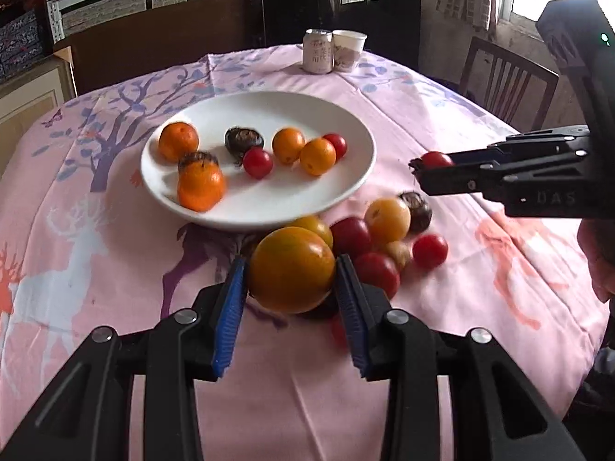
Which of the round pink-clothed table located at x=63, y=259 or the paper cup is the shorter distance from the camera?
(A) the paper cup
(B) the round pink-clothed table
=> (B) the round pink-clothed table
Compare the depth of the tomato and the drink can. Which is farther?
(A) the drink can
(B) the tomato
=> (A) the drink can
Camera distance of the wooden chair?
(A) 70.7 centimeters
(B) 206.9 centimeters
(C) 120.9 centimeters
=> (A) 70.7 centimeters
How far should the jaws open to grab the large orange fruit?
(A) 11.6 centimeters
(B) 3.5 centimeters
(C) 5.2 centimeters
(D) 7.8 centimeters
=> (B) 3.5 centimeters
